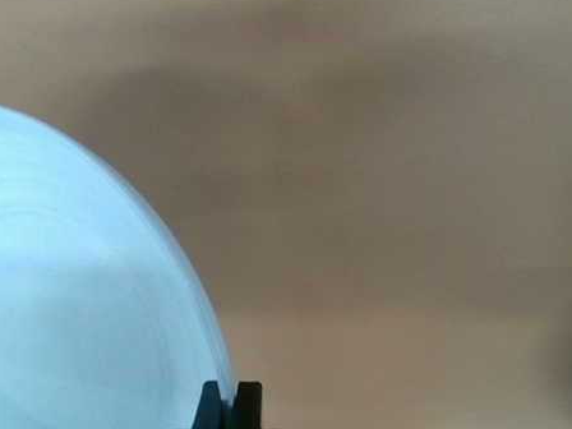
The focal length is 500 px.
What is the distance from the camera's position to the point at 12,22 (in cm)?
37.7

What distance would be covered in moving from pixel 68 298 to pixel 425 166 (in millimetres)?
259

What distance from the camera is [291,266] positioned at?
0.415m

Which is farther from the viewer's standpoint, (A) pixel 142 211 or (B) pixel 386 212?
(B) pixel 386 212

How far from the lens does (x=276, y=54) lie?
346 mm

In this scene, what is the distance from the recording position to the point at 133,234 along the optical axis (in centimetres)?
16.3

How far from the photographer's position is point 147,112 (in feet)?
1.264

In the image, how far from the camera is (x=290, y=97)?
357mm

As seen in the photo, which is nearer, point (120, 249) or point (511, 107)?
point (120, 249)

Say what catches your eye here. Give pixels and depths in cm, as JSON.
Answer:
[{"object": "light blue plate", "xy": [21, 317], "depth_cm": 19.5}]

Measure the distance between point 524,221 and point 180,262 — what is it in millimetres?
289

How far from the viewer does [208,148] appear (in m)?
0.387

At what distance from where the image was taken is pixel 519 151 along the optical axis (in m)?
0.339

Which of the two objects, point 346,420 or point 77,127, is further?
point 346,420

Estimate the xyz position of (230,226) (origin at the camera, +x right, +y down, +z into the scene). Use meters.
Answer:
(-0.047, 0.010, 0.413)

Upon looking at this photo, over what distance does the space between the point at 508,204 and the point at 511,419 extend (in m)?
0.207

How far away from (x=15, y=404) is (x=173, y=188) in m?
0.229

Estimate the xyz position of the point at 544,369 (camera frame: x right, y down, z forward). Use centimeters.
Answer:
(21.0, 12.7, 40.6)
